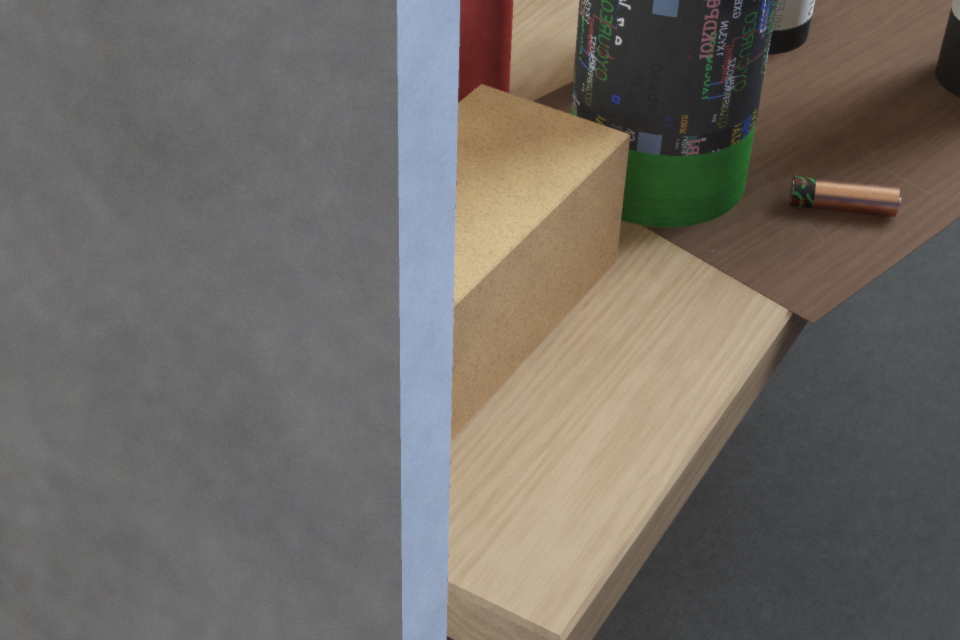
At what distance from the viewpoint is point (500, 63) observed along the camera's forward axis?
740mm

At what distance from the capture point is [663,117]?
25.93 inches

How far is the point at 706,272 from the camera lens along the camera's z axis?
0.671 meters

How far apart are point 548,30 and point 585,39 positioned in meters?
0.181

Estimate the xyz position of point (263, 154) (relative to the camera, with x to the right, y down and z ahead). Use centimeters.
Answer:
(-4.1, -3.1, 27.8)

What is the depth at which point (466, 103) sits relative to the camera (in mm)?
646

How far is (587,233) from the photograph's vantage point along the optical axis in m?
0.630

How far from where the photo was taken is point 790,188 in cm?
71.6

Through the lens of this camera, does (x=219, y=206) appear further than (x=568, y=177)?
No

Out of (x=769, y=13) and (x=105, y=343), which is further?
(x=769, y=13)

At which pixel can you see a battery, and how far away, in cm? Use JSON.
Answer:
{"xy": [844, 196], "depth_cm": 70.1}

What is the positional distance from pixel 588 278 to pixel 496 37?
14.9 cm

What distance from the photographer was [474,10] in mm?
718

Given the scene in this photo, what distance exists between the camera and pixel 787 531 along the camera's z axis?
1558 mm

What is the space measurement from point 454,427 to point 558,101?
0.262 meters

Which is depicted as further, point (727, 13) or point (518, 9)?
point (518, 9)

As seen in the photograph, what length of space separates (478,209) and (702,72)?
0.430ft

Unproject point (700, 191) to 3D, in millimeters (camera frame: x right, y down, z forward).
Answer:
(102, -60, 687)
